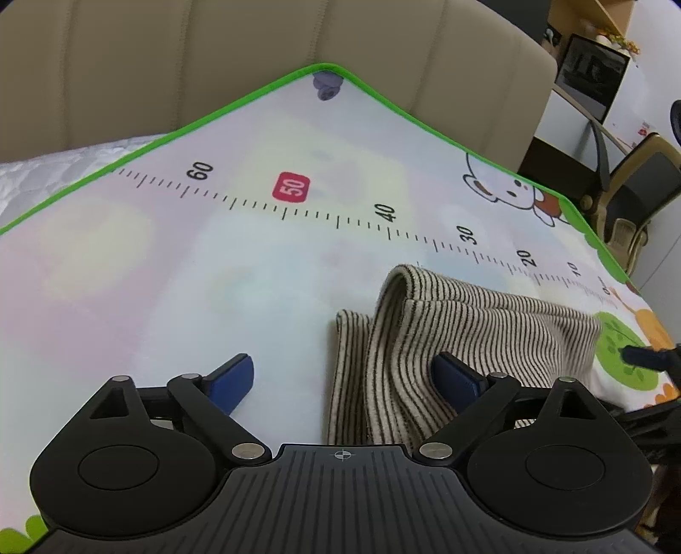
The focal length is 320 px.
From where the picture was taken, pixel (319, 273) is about 24 centimeters away.
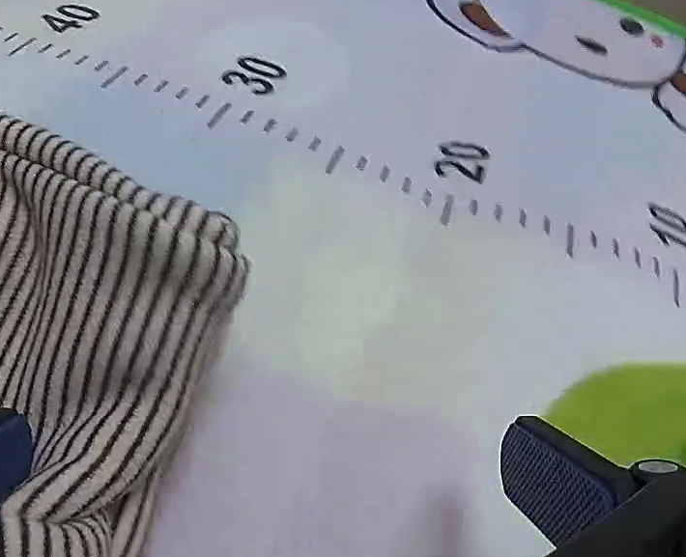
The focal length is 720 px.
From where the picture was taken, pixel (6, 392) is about 14 centimeters away.
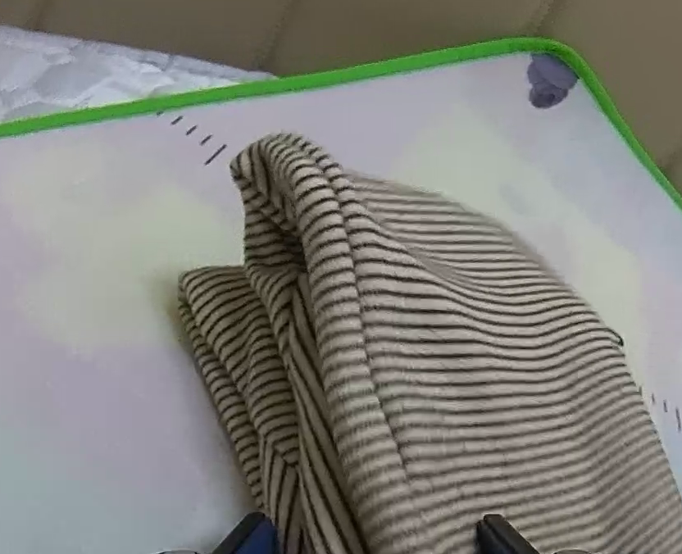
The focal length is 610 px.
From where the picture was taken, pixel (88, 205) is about 25 centimeters away.
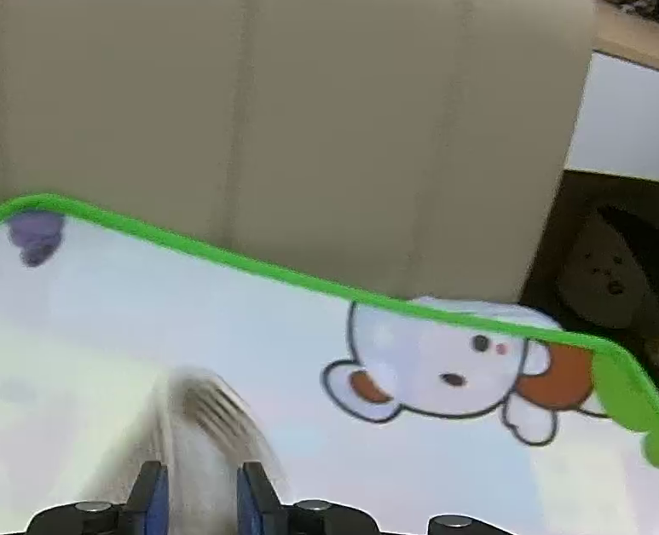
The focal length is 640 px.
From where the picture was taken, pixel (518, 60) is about 55 centimeters away.
